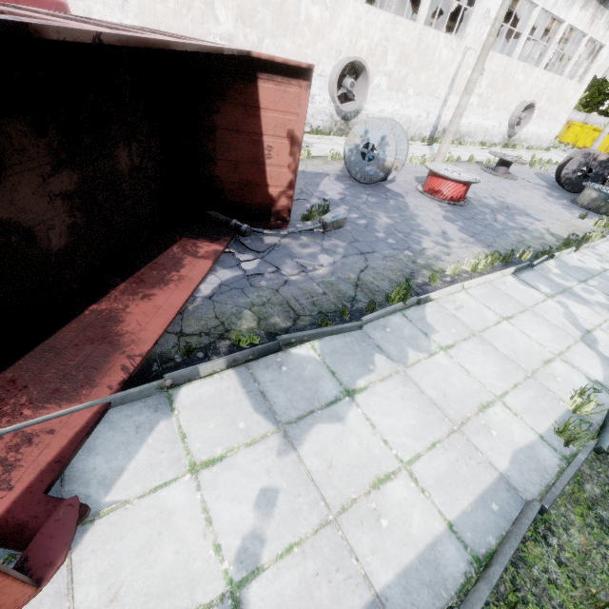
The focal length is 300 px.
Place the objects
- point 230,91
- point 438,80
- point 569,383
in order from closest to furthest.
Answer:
point 569,383 → point 230,91 → point 438,80

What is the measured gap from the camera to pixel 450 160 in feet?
55.9

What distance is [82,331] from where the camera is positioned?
3834 mm

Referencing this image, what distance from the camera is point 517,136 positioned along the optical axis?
26.3 m

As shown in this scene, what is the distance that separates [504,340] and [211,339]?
5.05 metres

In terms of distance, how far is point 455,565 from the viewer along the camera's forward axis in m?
2.76

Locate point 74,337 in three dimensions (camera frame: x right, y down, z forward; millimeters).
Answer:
(-2829, 404, 3748)

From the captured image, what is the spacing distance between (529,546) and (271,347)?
3423mm

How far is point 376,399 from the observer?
4000 mm

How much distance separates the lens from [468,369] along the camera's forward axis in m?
4.73

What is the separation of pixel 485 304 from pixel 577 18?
96.0ft

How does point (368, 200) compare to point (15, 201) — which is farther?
point (368, 200)

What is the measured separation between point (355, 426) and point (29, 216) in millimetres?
4350

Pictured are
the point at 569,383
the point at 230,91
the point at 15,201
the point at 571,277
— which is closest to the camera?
the point at 15,201

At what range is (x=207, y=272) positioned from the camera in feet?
17.4

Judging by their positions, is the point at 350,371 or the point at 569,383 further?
the point at 569,383

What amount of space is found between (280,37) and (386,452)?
16062 mm

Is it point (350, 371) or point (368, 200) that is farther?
point (368, 200)

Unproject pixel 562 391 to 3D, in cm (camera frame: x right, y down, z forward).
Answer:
(401, 135, 473)

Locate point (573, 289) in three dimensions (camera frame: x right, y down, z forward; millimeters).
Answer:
(6652, -365, 7535)

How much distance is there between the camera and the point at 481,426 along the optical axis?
3961 millimetres

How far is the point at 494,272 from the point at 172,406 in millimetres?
7295

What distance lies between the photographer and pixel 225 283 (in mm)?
5297
